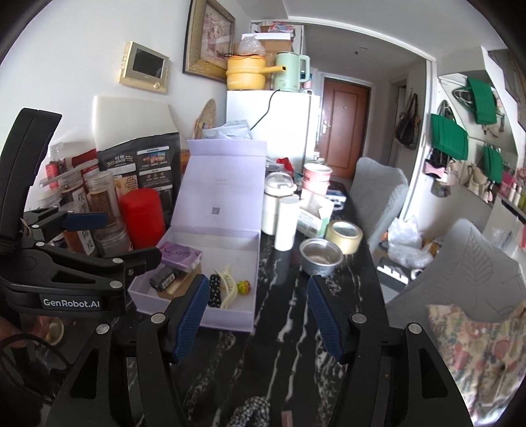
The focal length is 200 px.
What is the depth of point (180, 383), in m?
0.211
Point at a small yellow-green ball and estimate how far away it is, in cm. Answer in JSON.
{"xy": [244, 286], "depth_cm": 36.5}
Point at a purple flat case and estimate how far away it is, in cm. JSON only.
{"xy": [180, 254], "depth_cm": 35.2}
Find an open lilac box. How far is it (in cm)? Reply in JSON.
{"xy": [230, 320], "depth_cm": 29.3}
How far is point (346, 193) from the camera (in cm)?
89.7
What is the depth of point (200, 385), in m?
0.214
